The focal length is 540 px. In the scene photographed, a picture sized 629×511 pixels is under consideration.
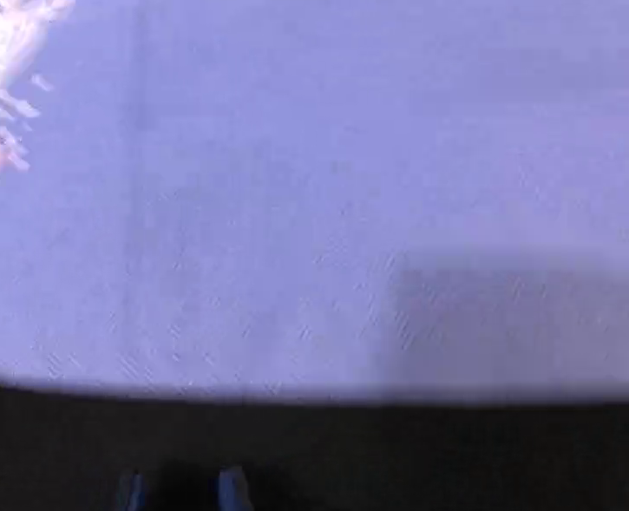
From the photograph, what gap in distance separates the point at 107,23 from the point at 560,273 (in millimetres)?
244

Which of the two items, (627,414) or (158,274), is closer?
(627,414)

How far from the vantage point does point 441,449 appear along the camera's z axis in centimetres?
12.3

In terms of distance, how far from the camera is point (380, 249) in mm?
157

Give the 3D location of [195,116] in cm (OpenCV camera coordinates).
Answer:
(-4.4, -5.5, 20.2)

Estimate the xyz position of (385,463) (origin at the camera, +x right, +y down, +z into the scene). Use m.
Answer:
(0.019, 0.049, 0.122)

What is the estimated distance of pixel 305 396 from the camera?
0.440 feet

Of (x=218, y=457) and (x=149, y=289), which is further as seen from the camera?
(x=149, y=289)

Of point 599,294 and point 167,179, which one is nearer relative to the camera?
point 599,294

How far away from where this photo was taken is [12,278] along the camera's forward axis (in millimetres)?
173

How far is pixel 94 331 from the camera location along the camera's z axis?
0.155 m

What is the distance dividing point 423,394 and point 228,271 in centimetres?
6.8

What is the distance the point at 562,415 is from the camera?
124mm

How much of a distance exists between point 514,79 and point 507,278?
9.2cm

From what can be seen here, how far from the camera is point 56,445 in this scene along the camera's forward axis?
0.428 feet

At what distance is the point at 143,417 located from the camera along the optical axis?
0.134 m

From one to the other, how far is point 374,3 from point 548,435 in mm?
193

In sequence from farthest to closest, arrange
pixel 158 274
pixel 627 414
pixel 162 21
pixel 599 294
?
pixel 162 21 > pixel 158 274 > pixel 599 294 > pixel 627 414

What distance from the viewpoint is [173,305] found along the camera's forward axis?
0.512 feet

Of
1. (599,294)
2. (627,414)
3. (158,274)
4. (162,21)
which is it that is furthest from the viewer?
(162,21)

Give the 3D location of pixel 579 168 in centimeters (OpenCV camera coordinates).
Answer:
(9.3, -3.3, 16.8)

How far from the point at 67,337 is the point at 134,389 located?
0.109 feet
